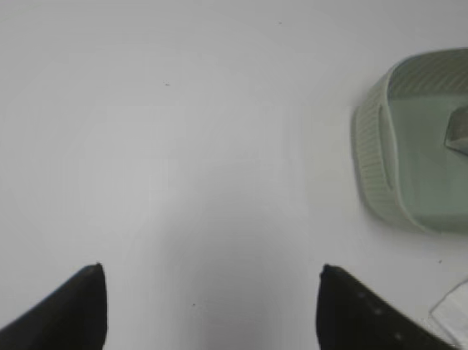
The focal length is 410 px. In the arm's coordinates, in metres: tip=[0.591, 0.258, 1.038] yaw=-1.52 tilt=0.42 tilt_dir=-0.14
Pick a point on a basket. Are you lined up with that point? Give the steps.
Basket: at (381, 158)
Where the gripper would land: (184, 235)
Error right in the image ≈ 0.158 m
Error up in the image ≈ 0.068 m
Image right, in the arm's axes = (cos(yaw), sin(yaw)) = (cos(-1.52), sin(-1.52)) = (0.051, -0.999)
Image up, in the arm's axes = (-sin(yaw), cos(yaw)) = (0.999, 0.051)
Move = error right × image right + error up × image up = 0.158 × (0.051, -0.999) + 0.068 × (0.999, 0.051) = (0.076, -0.154) m
Target = tip + move = (0.591, 0.258) + (0.076, -0.154) = (0.667, 0.104) m
Distance to move = √(0.076² + (-0.154)²) = 0.172 m
Lined up (within 0.02 m)? 0.172 ≥ 0.02, so no
